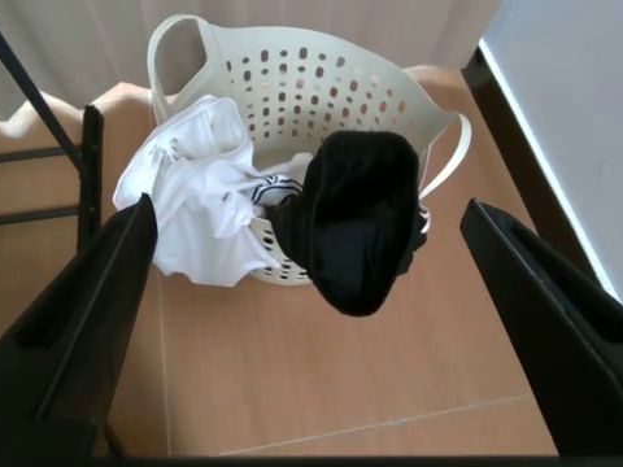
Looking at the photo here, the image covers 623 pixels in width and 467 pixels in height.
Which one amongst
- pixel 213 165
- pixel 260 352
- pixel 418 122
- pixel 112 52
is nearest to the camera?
pixel 213 165

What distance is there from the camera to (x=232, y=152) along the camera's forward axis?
52.6 cm

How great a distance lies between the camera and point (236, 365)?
30.51 inches

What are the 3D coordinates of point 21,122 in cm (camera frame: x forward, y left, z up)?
(95.9, 69.7, 26.7)

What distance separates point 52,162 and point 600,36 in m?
1.121

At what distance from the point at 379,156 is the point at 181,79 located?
2.088 feet

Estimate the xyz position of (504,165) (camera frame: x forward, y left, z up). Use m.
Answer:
(1.045, -0.457, 0.163)

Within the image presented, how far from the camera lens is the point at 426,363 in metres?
0.820

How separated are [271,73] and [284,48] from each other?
0.053 m

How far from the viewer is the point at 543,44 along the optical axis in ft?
2.954

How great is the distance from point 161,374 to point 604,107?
3.059ft

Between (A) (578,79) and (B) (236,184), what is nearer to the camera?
(B) (236,184)

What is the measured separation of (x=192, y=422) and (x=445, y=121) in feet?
2.098

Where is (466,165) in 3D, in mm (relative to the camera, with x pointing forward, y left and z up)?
(1036, -367, 162)

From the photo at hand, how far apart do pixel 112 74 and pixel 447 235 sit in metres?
0.857

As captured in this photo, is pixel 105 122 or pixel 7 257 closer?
pixel 7 257

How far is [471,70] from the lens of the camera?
1123 mm

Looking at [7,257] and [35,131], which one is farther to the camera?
[35,131]

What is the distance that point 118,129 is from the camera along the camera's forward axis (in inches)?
38.52

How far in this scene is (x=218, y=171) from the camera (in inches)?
21.13

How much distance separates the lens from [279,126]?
88.8 cm

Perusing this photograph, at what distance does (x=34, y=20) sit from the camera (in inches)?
29.62

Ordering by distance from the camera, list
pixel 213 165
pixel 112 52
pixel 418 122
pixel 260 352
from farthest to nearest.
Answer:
pixel 112 52 → pixel 260 352 → pixel 418 122 → pixel 213 165
